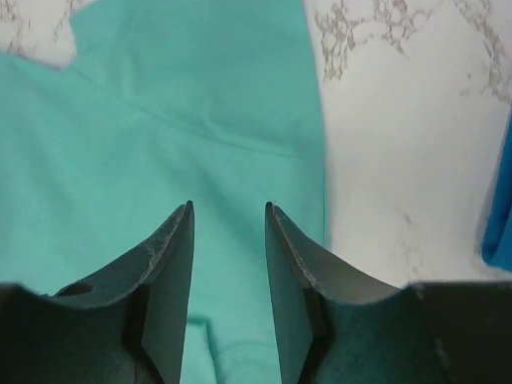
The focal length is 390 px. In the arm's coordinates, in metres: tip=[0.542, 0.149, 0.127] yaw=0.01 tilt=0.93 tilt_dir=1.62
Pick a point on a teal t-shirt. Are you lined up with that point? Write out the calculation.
Teal t-shirt: at (51, 169)
Going straight down, the gripper lands at: (240, 203)
Error right in the image ~ -0.134 m
Error up in the image ~ 0.024 m
Image right, in the arm's axes = (cos(yaw), sin(yaw)) = (cos(0.01), sin(0.01)) = (1.000, 0.010)
Image up, in the arm's axes = (-sin(yaw), cos(yaw)) = (-0.010, 1.000)
Move = error right * image right + error up * image up = -0.134 * (1.000, 0.010) + 0.024 * (-0.010, 1.000) = (-0.134, 0.023) m
Target = tip + move = (0.542, 0.149) + (-0.134, 0.023) = (0.408, 0.172) m
Length of the move = sqrt((-0.134)**2 + 0.023**2) = 0.136 m
Lined up (within 0.02 m)? 0.136 >= 0.02, so no
